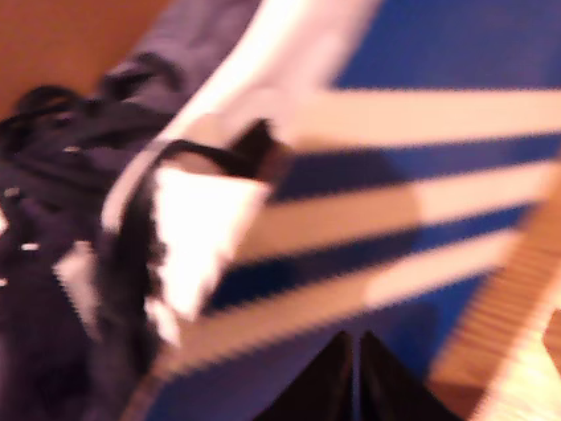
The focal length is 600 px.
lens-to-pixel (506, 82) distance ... 15 centimeters
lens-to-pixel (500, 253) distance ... 19 centimeters
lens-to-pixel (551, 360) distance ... 18 centimeters
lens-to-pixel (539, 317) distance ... 18 centimeters
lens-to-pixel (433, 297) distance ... 18 centimeters
